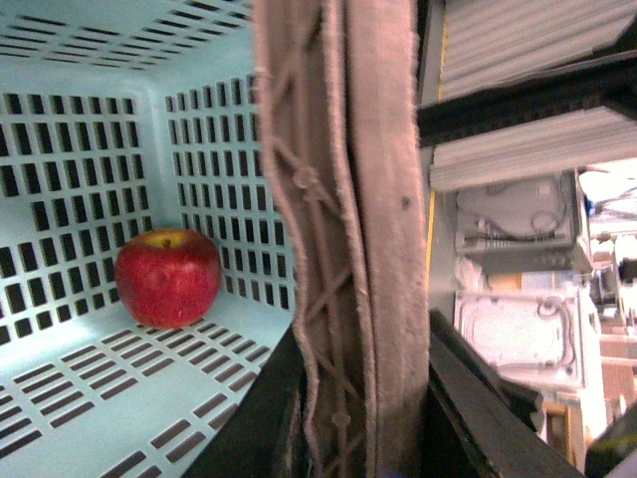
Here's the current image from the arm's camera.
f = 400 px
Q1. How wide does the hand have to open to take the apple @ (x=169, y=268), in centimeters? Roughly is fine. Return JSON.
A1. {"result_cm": 8}

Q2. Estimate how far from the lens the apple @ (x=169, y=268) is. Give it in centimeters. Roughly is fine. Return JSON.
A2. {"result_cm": 30}

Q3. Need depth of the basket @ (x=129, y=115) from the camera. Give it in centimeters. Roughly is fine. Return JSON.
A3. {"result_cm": 32}

